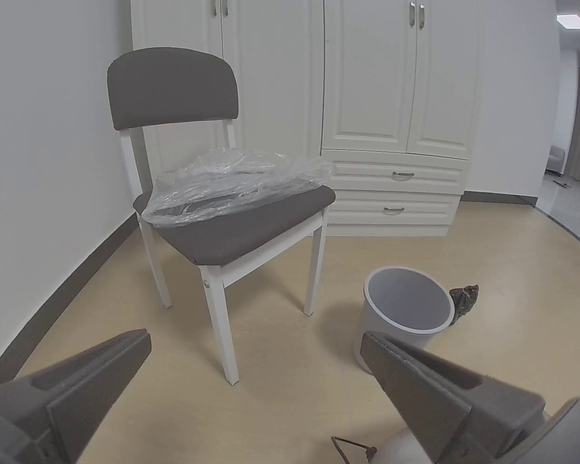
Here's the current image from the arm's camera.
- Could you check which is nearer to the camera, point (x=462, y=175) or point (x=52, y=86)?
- Point (x=52, y=86).
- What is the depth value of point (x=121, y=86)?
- 38.3 centimetres.
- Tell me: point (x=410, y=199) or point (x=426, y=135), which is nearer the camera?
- Point (x=426, y=135).
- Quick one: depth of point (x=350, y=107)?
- 88.3 centimetres.
